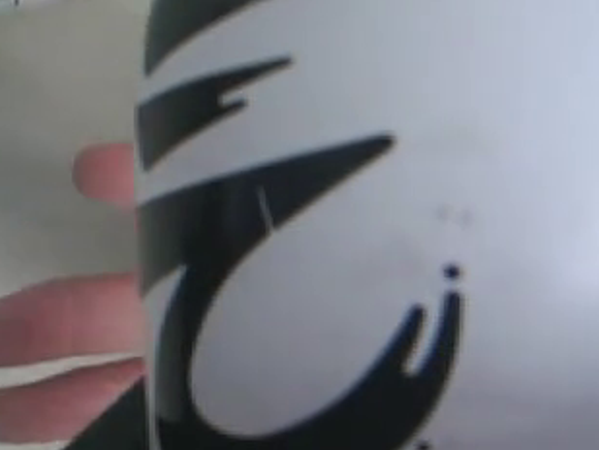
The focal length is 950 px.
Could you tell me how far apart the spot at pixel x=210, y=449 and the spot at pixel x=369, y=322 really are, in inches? about 0.7 inches
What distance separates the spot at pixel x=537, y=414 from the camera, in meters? about 0.065 meters
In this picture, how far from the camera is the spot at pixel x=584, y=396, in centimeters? about 6.5 centimeters
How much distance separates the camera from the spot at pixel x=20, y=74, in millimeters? about 280 millimeters
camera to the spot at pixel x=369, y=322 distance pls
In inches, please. about 2.6 inches
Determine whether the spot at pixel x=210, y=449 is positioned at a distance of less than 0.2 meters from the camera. yes
